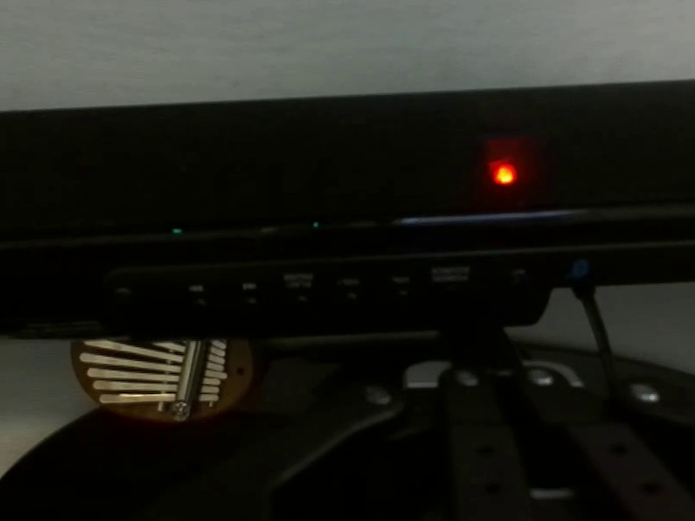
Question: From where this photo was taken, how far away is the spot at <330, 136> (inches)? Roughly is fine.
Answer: Around 7 in

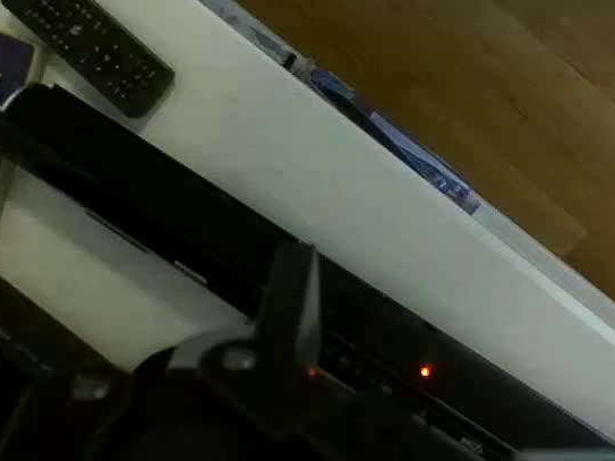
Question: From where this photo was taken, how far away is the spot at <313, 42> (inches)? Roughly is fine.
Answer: Around 53 in

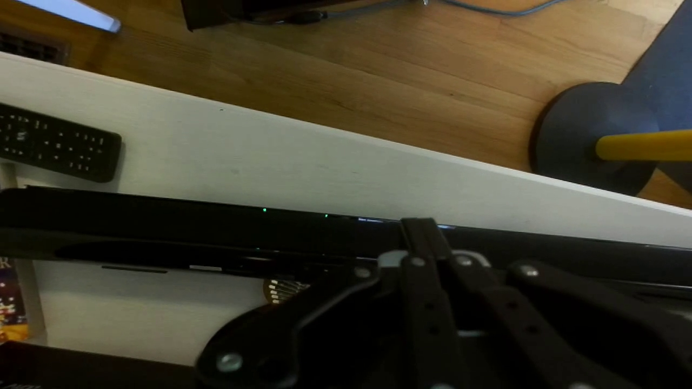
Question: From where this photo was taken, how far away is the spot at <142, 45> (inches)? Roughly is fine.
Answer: Around 40 in

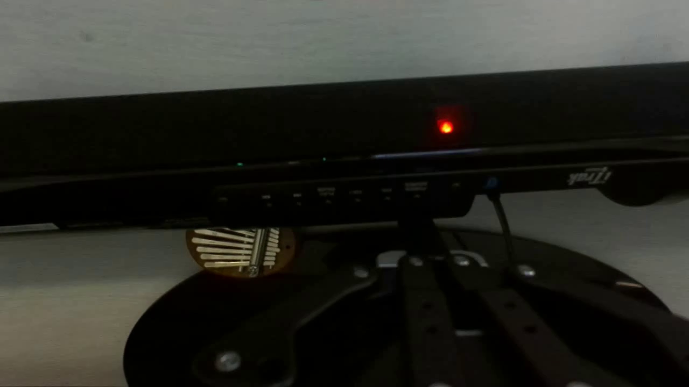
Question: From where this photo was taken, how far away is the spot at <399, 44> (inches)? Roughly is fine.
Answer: Around 9 in

